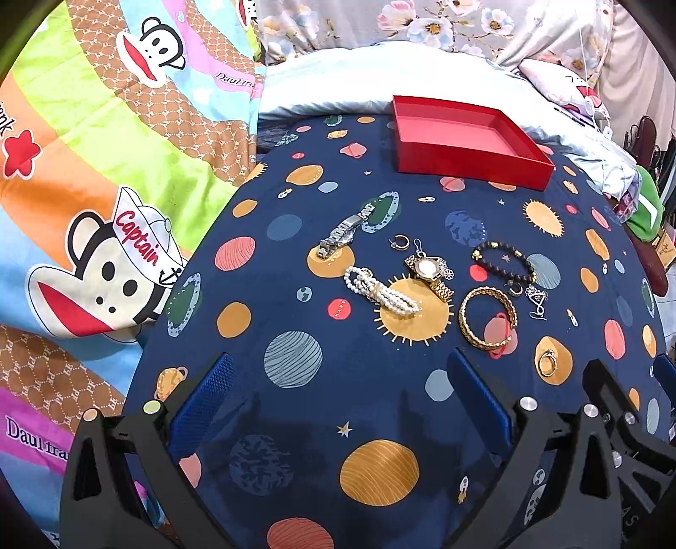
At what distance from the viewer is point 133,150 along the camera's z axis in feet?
0.839

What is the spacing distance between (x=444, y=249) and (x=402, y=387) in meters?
0.143

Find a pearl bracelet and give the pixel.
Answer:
(380, 292)

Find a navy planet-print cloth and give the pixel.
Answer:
(359, 406)

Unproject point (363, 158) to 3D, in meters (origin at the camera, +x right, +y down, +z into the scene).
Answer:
(0.038, -0.174, 0.360)

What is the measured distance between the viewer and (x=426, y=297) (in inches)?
8.58

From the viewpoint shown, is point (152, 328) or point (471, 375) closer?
point (471, 375)

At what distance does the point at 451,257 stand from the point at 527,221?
137 millimetres

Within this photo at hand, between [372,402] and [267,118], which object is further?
[267,118]

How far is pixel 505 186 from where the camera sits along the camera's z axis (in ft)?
0.987

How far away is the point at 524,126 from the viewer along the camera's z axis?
406 millimetres

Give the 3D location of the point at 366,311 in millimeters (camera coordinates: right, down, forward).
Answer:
(23, 31, 216)

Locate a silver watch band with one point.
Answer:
(344,230)

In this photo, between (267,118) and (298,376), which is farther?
(267,118)

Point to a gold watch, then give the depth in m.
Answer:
(429, 270), 0.219 m

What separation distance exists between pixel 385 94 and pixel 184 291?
53.4 cm

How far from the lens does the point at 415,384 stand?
0.575 feet

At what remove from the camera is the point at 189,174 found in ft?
1.104

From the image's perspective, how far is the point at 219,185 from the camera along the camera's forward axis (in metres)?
0.390

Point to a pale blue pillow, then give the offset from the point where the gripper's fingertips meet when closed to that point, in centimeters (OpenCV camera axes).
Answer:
(338, 85), offset (0.1, -50.3, 38.8)

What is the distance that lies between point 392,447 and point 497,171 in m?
0.347

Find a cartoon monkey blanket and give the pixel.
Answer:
(106, 190)

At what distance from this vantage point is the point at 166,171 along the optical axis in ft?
0.982
